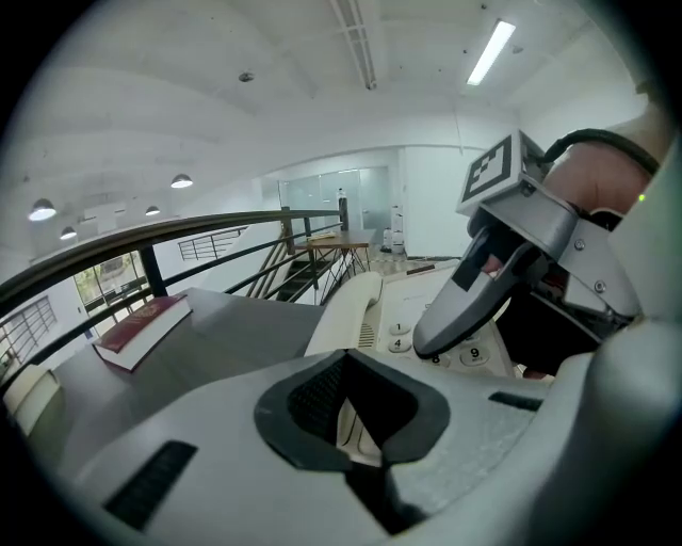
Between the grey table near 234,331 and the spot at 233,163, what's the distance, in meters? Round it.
About 4.91 m
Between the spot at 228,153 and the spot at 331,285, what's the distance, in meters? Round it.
About 4.49 m
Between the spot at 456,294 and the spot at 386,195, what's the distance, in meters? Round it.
About 5.22 m
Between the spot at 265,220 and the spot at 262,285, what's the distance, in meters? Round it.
About 2.16 m
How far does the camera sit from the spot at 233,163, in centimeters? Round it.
About 325 cm
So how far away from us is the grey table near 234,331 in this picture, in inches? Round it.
About 10 in
